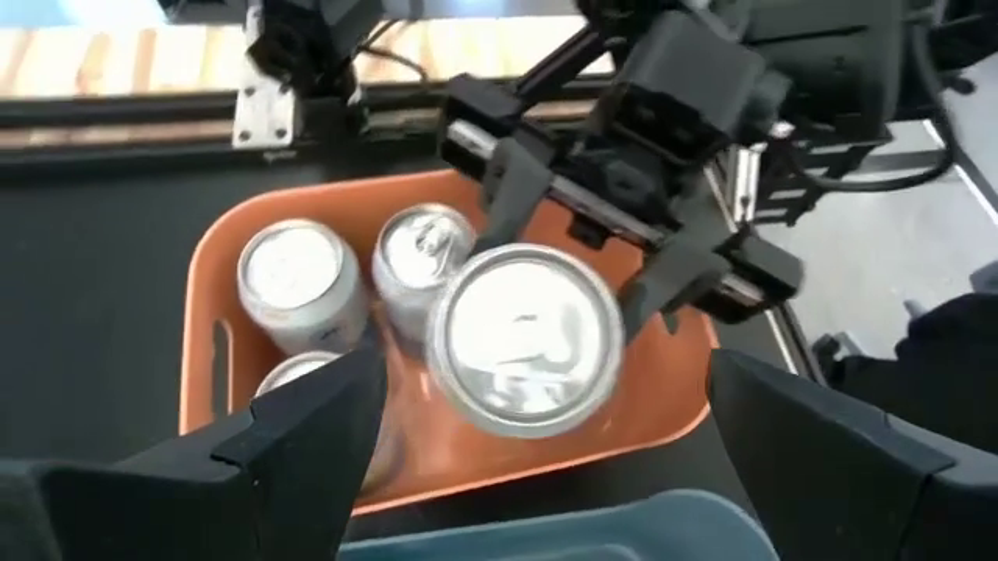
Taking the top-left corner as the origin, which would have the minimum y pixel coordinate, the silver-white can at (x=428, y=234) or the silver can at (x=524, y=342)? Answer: the silver-white can
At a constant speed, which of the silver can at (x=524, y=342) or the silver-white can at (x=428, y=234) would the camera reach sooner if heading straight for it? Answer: the silver can
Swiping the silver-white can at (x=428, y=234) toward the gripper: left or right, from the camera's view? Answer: right
